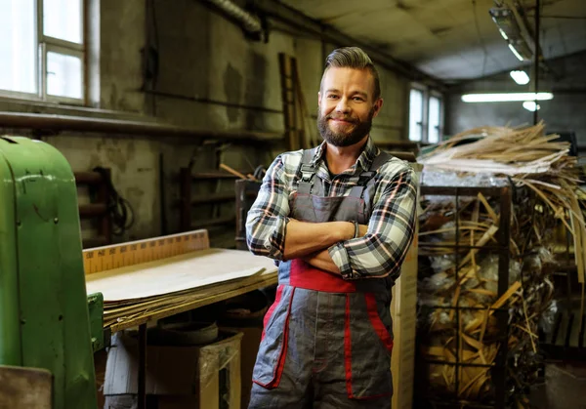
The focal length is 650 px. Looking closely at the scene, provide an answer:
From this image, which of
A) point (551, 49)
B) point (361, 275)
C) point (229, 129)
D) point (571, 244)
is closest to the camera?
point (361, 275)

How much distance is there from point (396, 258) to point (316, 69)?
24.9ft

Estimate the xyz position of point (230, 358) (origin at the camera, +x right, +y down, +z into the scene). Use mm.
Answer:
(-256, 638, 2688)

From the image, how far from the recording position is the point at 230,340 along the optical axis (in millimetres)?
2695

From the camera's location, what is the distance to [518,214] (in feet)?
12.5

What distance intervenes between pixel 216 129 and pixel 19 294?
5502 mm

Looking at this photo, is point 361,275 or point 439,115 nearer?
point 361,275

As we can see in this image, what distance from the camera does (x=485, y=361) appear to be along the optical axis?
3523mm

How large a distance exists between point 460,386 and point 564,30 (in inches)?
434

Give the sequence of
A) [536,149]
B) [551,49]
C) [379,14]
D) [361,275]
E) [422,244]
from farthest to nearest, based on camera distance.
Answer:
1. [551,49]
2. [379,14]
3. [536,149]
4. [422,244]
5. [361,275]

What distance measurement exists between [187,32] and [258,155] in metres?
2.03

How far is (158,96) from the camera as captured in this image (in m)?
5.86

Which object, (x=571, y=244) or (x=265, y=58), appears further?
(x=265, y=58)

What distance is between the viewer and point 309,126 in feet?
28.9

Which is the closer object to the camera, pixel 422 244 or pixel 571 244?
pixel 422 244

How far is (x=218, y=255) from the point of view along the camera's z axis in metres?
3.30

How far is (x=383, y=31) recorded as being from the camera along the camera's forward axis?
995cm

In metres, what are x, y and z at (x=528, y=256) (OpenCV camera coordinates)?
(1.45, 0.32, 3.99)

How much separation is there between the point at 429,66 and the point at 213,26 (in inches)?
316

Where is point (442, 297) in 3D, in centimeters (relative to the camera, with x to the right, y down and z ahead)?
(84, 52, 363)

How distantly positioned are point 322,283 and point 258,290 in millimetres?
1549

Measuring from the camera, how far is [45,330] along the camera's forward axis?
1.29 metres

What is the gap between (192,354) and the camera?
2514mm
